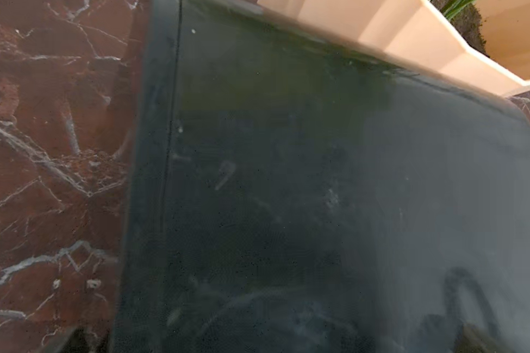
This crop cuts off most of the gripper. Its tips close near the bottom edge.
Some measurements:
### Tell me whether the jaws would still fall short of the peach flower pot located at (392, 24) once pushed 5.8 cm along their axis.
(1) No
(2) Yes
2

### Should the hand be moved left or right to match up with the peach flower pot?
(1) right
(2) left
1

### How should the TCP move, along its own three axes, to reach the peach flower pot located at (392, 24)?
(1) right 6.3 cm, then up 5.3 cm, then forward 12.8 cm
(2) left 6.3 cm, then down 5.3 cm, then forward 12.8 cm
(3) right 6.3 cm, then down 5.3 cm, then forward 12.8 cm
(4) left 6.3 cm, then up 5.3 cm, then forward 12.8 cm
1

